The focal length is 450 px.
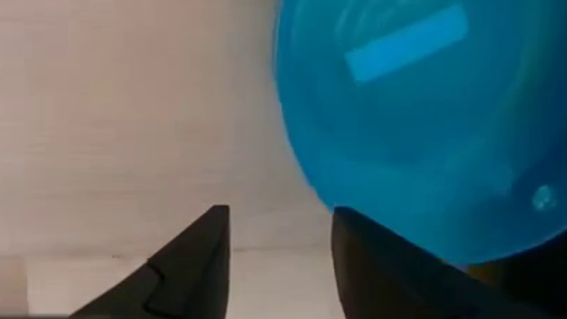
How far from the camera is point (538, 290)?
17.3 cm

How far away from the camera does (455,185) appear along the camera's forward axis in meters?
0.160

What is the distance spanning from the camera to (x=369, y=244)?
0.085m

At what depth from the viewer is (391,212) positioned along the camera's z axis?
0.153 metres

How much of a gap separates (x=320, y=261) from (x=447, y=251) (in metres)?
0.047

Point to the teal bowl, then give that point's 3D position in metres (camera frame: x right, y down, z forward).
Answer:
(467, 83), at (0.062, -0.026, 0.158)

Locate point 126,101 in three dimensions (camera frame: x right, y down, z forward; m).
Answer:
(-0.050, -0.018, 0.141)

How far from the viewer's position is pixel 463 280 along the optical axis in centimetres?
7.3

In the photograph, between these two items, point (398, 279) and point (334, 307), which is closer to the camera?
point (398, 279)

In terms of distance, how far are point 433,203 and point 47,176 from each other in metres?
0.128

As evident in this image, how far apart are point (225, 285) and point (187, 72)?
0.251ft

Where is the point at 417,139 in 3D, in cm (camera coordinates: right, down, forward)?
(4.5, -0.7, 15.9)

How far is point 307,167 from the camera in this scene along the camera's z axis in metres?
0.148

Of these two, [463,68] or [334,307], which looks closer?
[463,68]

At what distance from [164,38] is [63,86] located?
35 millimetres

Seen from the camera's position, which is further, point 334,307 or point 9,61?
point 334,307

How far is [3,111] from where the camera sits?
0.132 m

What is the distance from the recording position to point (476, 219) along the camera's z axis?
15.6 cm
